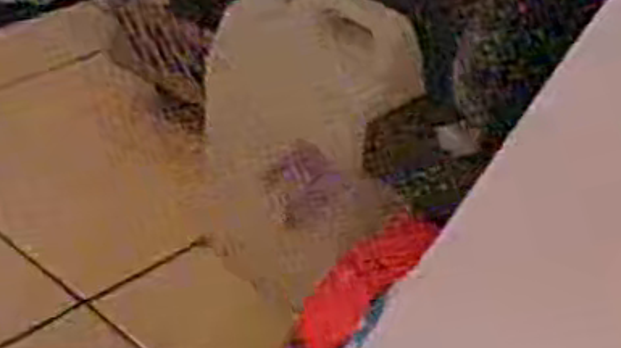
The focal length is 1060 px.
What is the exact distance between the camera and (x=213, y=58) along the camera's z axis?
0.99 m

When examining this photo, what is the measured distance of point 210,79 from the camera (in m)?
1.00

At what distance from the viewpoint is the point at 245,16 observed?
981 millimetres

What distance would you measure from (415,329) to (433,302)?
0.02 meters

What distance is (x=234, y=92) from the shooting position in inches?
39.64

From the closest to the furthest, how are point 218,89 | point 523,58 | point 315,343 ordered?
1. point 315,343
2. point 523,58
3. point 218,89

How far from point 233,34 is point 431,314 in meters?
0.46

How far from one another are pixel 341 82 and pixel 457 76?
225 mm

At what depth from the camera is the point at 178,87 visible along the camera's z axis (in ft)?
3.38

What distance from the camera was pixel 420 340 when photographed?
602 mm

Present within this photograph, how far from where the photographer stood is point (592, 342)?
0.64 m

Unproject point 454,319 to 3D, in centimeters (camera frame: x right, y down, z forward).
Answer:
(8.3, 8.4, 61.3)

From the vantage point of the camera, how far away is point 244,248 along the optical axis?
3.685ft

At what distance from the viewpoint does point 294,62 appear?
1.04 m

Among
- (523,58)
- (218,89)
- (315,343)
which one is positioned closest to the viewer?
(315,343)

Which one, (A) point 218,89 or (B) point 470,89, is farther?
(A) point 218,89

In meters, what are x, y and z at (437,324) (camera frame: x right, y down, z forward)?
(0.073, 0.086, 0.609)

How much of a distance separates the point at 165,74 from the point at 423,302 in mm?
535

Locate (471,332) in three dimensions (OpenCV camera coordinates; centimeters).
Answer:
(9.4, 9.2, 61.9)

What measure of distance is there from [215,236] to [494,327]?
0.51 metres

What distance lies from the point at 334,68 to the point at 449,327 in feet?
1.52

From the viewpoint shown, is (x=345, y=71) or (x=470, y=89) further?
(x=345, y=71)

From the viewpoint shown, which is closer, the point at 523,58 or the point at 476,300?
the point at 476,300
